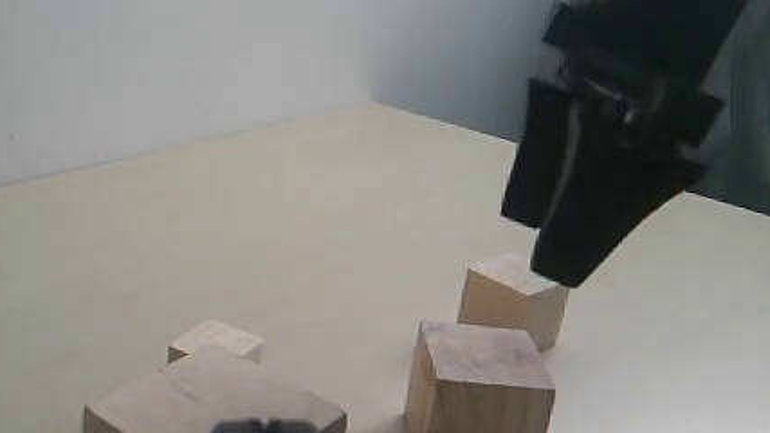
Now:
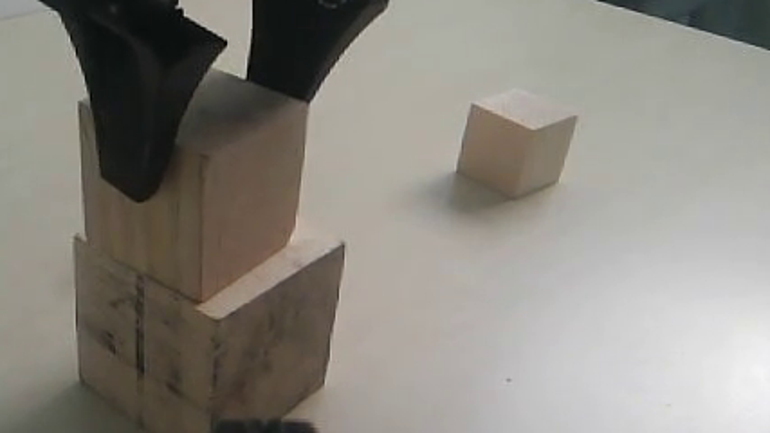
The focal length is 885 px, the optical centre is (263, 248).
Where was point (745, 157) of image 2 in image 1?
[737, 321]
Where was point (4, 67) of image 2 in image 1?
[20, 229]
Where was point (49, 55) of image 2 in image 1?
[63, 216]
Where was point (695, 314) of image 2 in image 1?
out of view
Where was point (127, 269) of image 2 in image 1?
out of view
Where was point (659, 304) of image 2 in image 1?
out of view
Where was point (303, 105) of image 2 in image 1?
moved
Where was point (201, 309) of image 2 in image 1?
out of view
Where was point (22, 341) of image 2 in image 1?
out of view
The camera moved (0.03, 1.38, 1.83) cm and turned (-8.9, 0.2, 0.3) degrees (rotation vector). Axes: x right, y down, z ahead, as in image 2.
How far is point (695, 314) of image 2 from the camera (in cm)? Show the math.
In image 1: out of view, so can't triangulate
Estimated depth ≈ 47.6 cm
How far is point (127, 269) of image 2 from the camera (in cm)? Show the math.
In image 1: out of view, so can't triangulate
Estimated depth ≈ 34.1 cm
